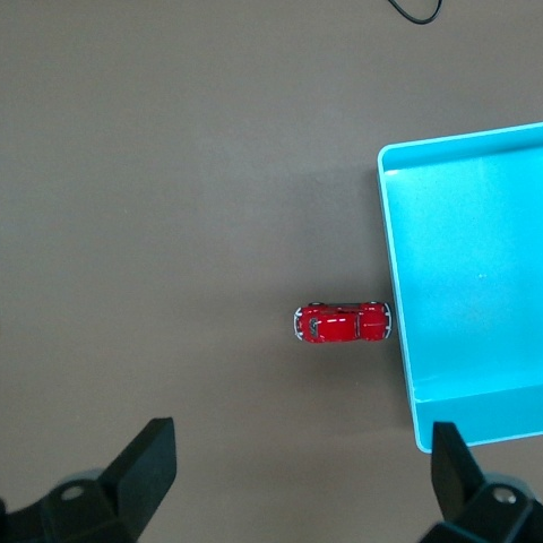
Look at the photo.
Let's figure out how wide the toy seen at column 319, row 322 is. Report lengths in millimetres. 46 millimetres wide.
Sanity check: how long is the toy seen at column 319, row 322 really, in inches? I'd say 4.5 inches.
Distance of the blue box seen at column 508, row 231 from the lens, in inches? That's 20.9 inches.
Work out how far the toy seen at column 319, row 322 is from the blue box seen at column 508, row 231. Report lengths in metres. Roughly 0.255 metres in a straight line.
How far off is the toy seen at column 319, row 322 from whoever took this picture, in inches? It's roughly 19.9 inches from the lens.
